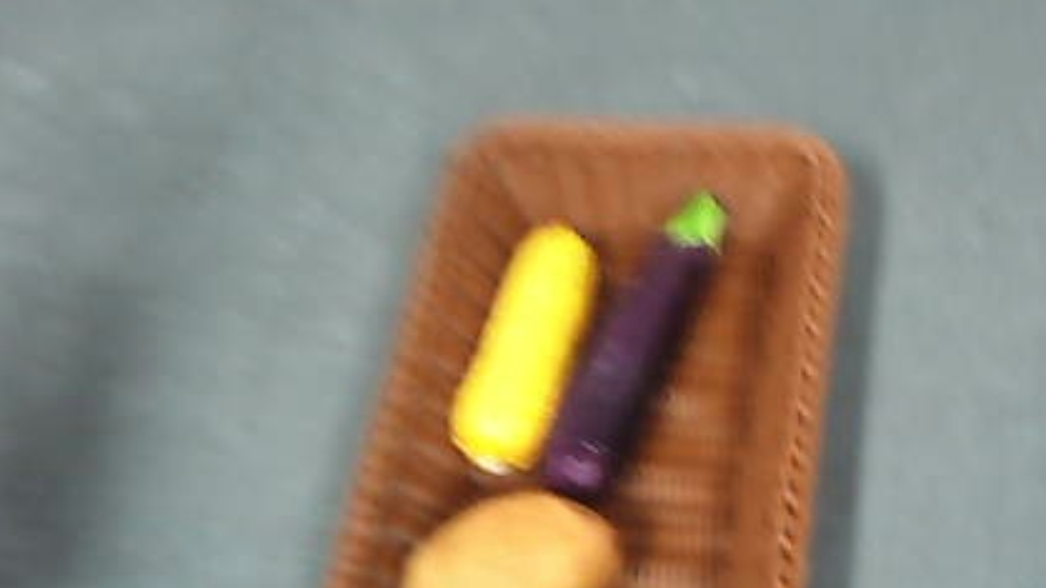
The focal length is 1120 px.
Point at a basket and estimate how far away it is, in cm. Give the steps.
Position in the image: (711, 504)
Edges: (384, 387), (819, 436)
Span in pixels = √((819 − 384)² + (436 − 387)²) = 438 px
Actual span ≈ 19.9 cm
Distance from the camera = focal length × actual span ÷ span in pixels = 1120 × 19.9 ÷ 438 = 50.9 cm
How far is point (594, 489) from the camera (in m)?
0.50
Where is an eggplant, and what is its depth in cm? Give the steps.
Position in the image: (626, 356)
Edges: (602, 328), (670, 361)
Span in pixels = √((670 − 602)² + (361 − 328)²) = 76 px
Actual span ≈ 3.6 cm
Distance from the camera = focal length × actual span ÷ span in pixels = 1120 × 3.6 ÷ 76 = 53.1 cm
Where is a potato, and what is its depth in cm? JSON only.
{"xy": [516, 561], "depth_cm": 45.9}
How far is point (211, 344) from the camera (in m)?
0.60
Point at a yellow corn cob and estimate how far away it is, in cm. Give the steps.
Position in the image: (511, 391)
Edges: (485, 332), (571, 365)
Span in pixels = √((571 − 485)² + (365 − 332)²) = 92 px
Actual span ≈ 4.5 cm
Distance from the camera = focal length × actual span ÷ span in pixels = 1120 × 4.5 ÷ 92 = 54.8 cm
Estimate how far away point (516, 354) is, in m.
0.53
